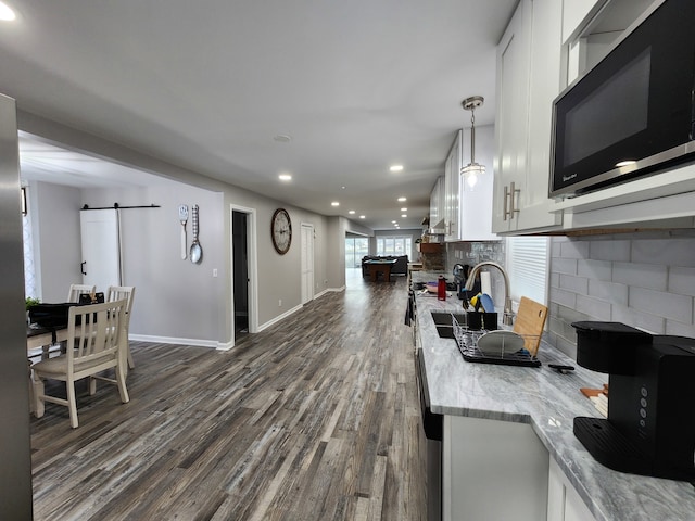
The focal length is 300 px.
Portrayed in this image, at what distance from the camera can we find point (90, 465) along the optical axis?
2041mm

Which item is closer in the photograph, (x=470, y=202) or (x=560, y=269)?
(x=560, y=269)

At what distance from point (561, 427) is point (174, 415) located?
113 inches

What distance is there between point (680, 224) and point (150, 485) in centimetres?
273

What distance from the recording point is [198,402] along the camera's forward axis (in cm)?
286

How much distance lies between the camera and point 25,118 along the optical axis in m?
2.02

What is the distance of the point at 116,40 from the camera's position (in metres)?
1.36

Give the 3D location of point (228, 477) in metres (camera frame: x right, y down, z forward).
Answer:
(-0.75, 1.37, 1.91)

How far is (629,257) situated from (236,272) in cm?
632

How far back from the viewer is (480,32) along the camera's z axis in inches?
53.3

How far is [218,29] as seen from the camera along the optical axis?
4.29 ft

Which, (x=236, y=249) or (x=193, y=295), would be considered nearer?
(x=193, y=295)

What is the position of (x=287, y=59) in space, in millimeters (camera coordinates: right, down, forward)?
(-301, -1004, 1514)

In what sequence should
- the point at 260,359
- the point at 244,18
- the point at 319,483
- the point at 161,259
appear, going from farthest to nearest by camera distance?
1. the point at 161,259
2. the point at 260,359
3. the point at 319,483
4. the point at 244,18

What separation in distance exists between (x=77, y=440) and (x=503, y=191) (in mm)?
3393

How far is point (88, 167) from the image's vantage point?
140 inches

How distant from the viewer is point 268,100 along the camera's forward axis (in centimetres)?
193

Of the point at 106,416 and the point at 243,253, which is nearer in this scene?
the point at 106,416

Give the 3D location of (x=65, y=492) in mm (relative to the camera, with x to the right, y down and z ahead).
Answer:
(-1682, 1383, 1812)

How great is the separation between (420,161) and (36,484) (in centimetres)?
397

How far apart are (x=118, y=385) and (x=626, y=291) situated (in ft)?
12.4

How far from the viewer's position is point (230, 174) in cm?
385

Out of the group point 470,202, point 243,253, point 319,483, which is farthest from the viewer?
point 243,253
